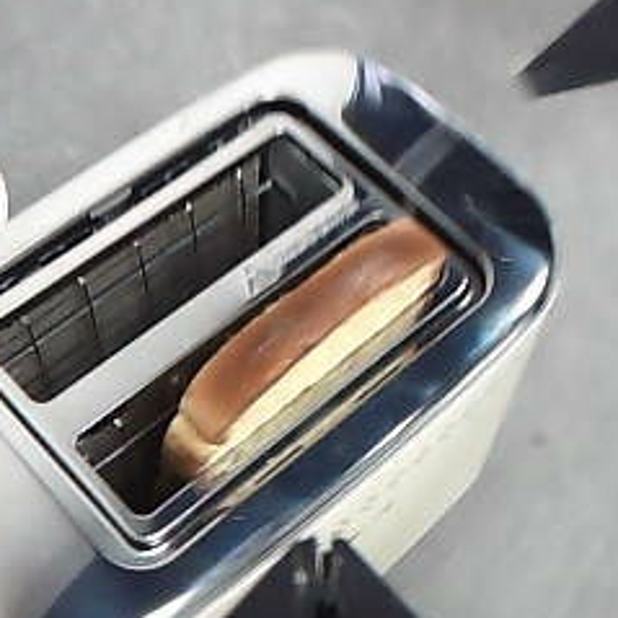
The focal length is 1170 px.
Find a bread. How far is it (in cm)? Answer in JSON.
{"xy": [360, 293], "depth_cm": 35.6}
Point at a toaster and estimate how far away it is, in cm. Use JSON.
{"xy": [3, 404], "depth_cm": 38.2}
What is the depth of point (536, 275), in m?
0.418
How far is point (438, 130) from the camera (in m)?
0.452
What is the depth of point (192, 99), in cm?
68.9
